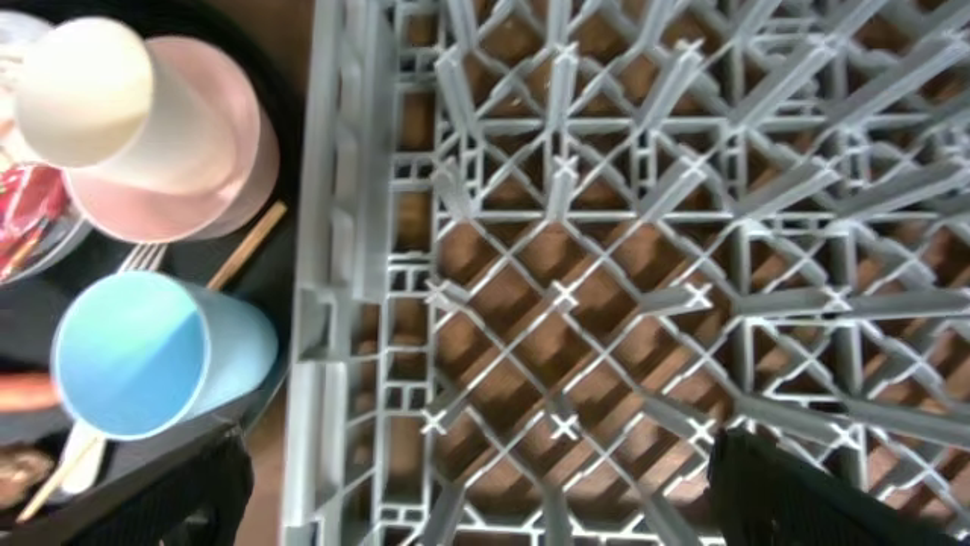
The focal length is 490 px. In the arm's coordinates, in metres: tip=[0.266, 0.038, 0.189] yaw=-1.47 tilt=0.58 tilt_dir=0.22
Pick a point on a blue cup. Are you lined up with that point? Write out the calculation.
Blue cup: at (167, 348)
Where the gripper would land: (508, 380)
Offset right in the image ≈ -0.195 m
Offset up in the image ≈ 0.017 m
Image right, in the arm's axes = (cos(yaw), sin(yaw)) = (cos(-1.47), sin(-1.47)) = (0.101, -0.995)
Image up, in the arm's axes = (-sin(yaw), cos(yaw)) = (0.995, 0.101)
Move = offset right · image right + offset up · image up = -0.195 · (0.101, -0.995) + 0.017 · (0.995, 0.101) = (-0.003, 0.196) m
New position = tip + move = (0.266, 0.038) + (-0.003, 0.196) = (0.263, 0.234) m
Length of the move = √((-0.003)² + 0.196²) = 0.196 m
Lined up (within 0.02 m)? 0.196 ≥ 0.02, so no
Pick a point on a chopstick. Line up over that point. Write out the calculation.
Chopstick: at (270, 219)
Where the gripper would land: (508, 380)
Offset right in the image ≈ -0.146 m
Offset up in the image ≈ 0.096 m
Image right, in the arm's axes = (cos(yaw), sin(yaw)) = (cos(-1.47), sin(-1.47)) = (0.101, -0.995)
Image up, in the arm's axes = (-sin(yaw), cos(yaw)) = (0.995, 0.101)
Move = offset right · image right + offset up · image up = -0.146 · (0.101, -0.995) + 0.096 · (0.995, 0.101) = (0.081, 0.155) m
New position = tip + move = (0.266, 0.038) + (0.081, 0.155) = (0.347, 0.193) m
Length of the move = √(0.081² + 0.155²) = 0.175 m
Lined up already (within 0.02 m)? 0.175 ≥ 0.02, so no
